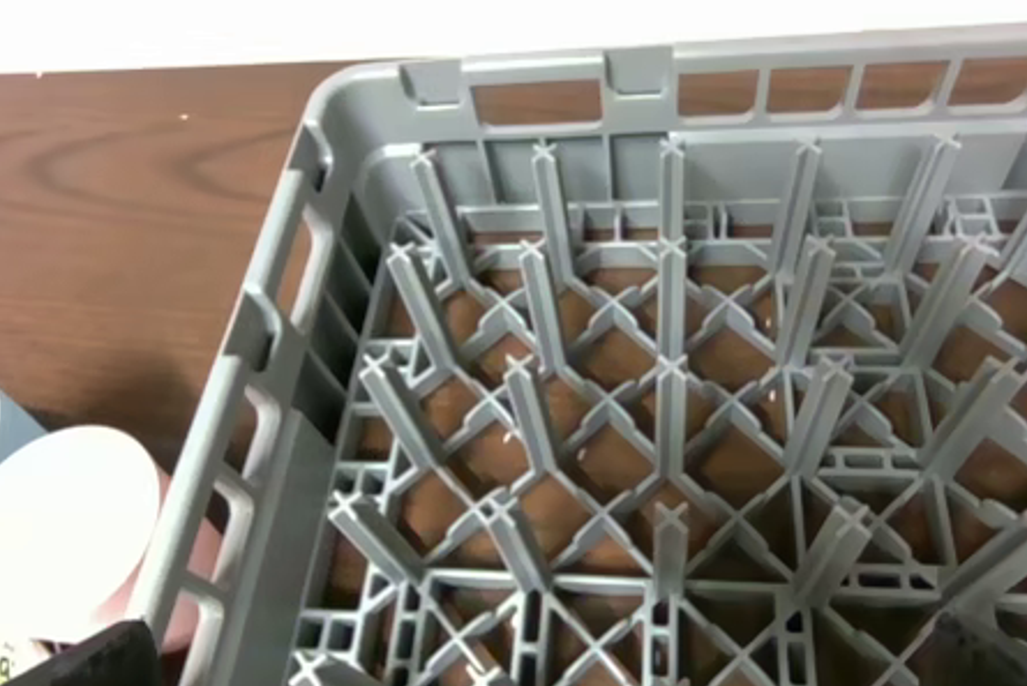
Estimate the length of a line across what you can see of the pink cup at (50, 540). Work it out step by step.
Actual span ≈ 7.6 cm
Edges: (18, 635), (90, 425)
Span in the image = √((90 − 18)² + (635 − 425)²) = 222 px
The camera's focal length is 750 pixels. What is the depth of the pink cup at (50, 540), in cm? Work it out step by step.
Distance = focal length × actual span / span in the image = 750 × 7.6 / 222 = 25.7 cm
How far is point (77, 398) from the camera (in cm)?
39.9
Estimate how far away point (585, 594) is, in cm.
29.8
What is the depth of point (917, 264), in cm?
35.4
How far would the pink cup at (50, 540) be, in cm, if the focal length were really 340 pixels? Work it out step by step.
Distance = focal length × actual span / span in the image = 340 × 7.6 / 222 = 11.6 cm
